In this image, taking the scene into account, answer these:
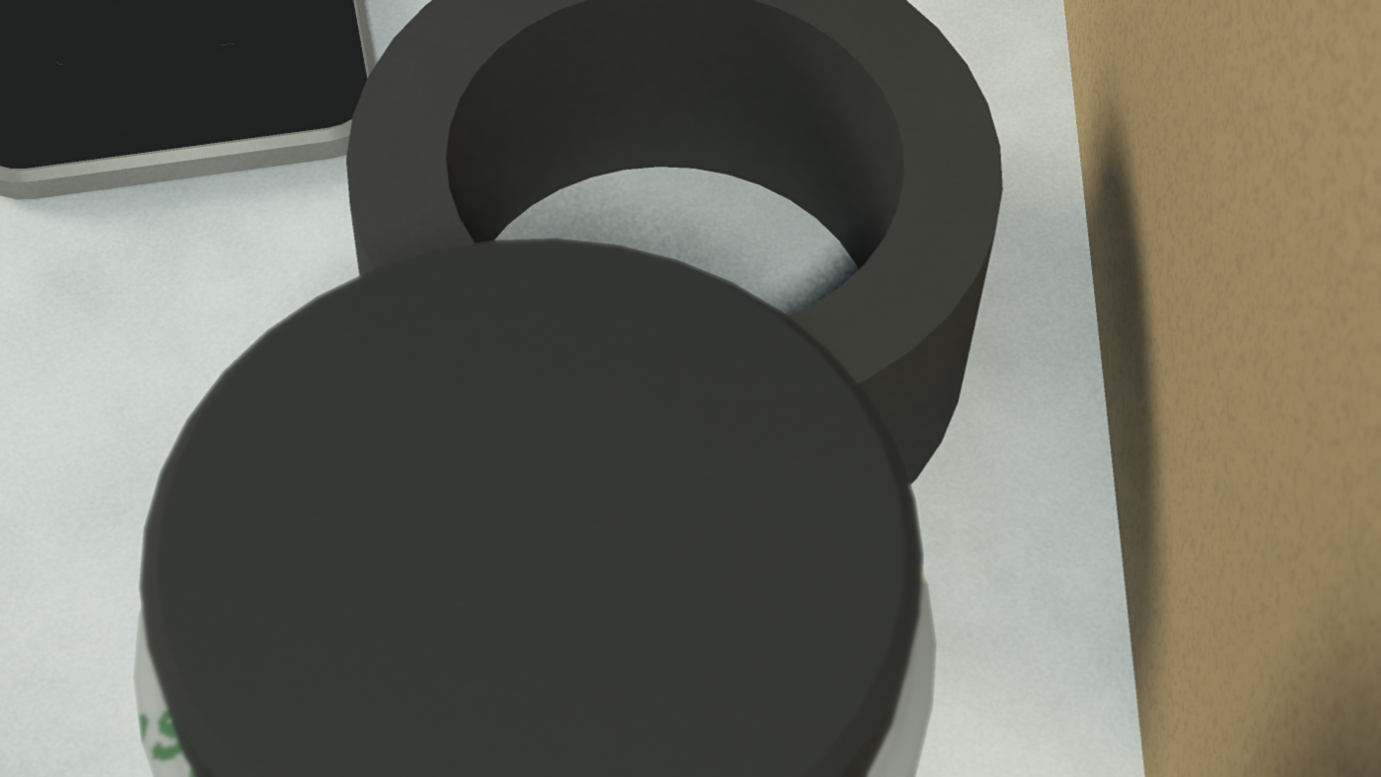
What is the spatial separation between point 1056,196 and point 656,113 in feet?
0.258

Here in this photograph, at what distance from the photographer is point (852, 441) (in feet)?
0.793

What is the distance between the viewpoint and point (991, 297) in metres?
0.435

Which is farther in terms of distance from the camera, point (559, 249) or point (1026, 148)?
point (1026, 148)

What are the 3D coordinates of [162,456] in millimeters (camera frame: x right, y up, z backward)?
(-92, -12, -409)

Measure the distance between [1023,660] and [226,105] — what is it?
18.2 centimetres

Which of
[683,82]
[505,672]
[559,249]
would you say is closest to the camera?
[505,672]

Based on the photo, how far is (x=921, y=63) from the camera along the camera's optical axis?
40.3 cm

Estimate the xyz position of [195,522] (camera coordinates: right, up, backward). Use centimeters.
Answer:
(-4.9, -1.3, -23.4)

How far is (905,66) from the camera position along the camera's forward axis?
0.403 metres

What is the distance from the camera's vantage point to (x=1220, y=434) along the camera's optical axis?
0.337 meters

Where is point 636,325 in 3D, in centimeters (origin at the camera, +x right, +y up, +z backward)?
(-0.6, 0.7, -24.9)

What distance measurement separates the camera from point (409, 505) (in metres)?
0.236

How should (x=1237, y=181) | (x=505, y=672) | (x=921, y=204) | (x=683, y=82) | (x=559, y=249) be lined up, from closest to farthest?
1. (x=505, y=672)
2. (x=559, y=249)
3. (x=1237, y=181)
4. (x=921, y=204)
5. (x=683, y=82)

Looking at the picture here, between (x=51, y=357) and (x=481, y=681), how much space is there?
0.220 m

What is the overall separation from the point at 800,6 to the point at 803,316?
0.068m

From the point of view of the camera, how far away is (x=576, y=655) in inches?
8.91

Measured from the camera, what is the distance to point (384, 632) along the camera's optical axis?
0.745 ft

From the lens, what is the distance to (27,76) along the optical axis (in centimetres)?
44.8

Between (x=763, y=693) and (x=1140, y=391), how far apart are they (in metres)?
0.183

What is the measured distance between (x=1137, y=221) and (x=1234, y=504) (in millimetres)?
84

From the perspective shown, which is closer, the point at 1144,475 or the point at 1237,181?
the point at 1237,181
